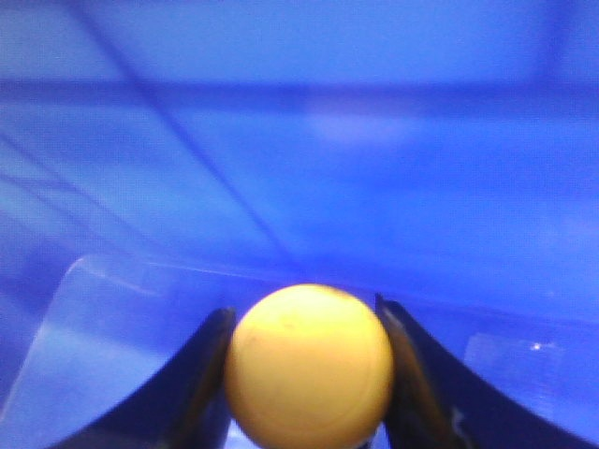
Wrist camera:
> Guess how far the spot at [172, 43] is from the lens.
8.0 centimeters
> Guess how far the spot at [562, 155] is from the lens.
8.3 centimeters
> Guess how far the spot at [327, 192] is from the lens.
11.8 centimeters
